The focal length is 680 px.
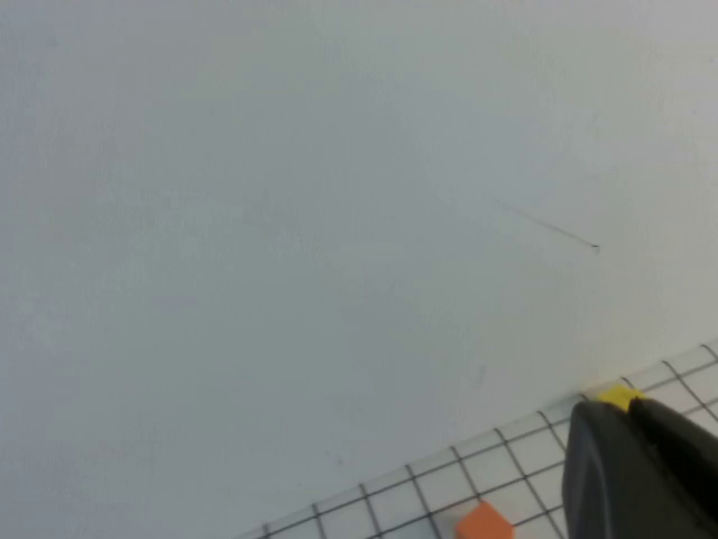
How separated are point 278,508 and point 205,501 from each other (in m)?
0.07

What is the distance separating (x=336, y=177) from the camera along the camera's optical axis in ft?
1.43

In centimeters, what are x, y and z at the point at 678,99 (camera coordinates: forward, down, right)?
(49.8, -12.8, 22.9)

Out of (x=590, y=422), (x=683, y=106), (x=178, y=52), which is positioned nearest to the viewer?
(x=590, y=422)

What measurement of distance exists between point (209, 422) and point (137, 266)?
165 millimetres

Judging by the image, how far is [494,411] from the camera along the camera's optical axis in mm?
661

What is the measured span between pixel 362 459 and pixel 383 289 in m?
0.20

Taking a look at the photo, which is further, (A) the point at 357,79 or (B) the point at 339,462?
(B) the point at 339,462

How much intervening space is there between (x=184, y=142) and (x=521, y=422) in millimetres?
467

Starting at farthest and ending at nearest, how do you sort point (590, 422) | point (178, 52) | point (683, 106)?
point (683, 106) > point (178, 52) > point (590, 422)

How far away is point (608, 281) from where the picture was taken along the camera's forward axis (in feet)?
1.97

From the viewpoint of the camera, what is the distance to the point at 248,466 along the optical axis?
0.58m

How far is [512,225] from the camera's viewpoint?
1.702ft

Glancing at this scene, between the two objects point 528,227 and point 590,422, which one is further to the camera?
point 528,227

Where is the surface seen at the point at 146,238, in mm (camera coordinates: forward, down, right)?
(416, -23, -131)

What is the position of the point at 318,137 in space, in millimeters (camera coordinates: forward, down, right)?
(413, -84, -26)

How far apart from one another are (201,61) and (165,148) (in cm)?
5.5

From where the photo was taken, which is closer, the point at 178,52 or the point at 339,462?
the point at 178,52

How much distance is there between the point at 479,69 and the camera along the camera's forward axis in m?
0.42

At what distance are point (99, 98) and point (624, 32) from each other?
1.060ft

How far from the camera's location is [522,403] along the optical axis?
2.197 ft

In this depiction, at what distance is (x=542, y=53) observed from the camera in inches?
16.95

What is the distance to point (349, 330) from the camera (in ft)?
1.74
